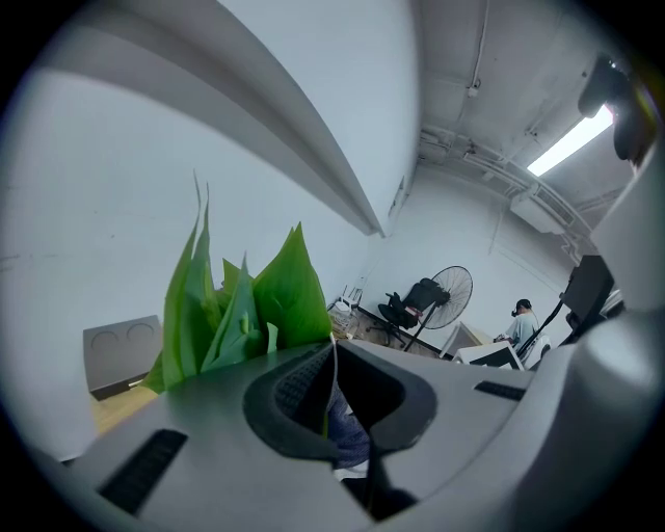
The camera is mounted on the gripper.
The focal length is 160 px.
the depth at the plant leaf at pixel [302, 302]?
About 100 mm.
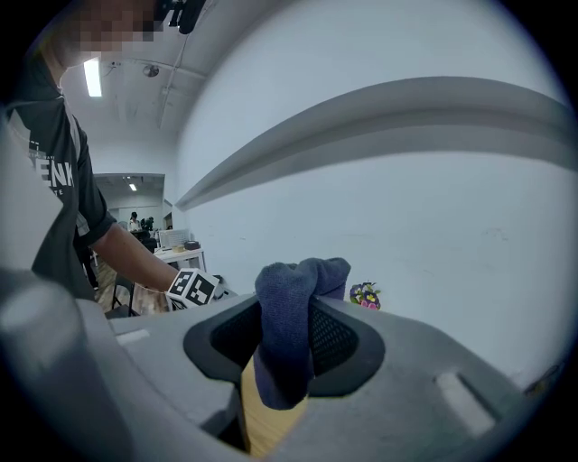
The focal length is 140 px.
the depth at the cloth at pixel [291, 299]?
About 88 mm.
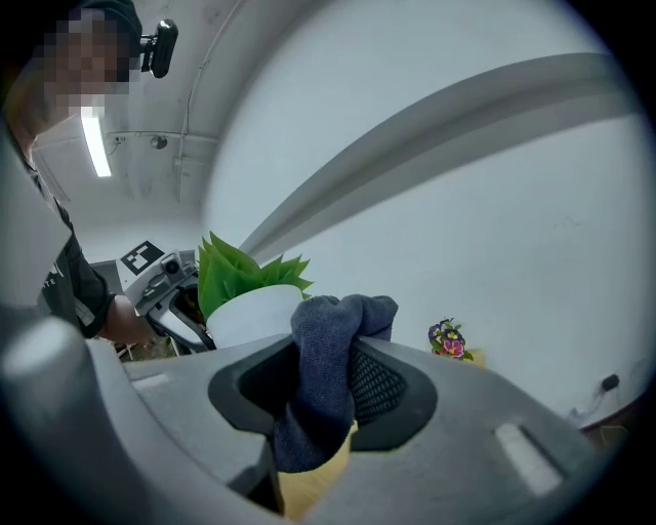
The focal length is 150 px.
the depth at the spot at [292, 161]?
About 569 mm.
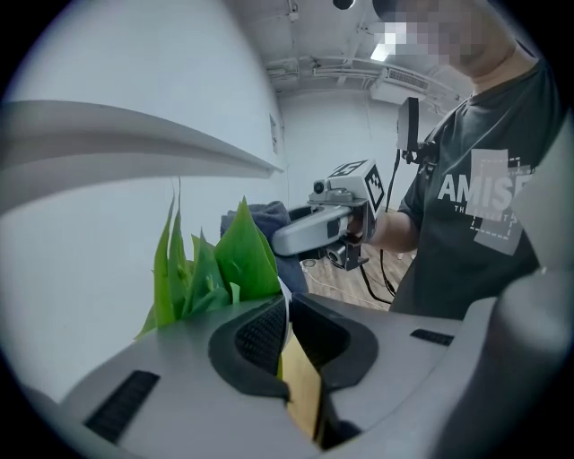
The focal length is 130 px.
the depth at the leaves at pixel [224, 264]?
About 105 mm.
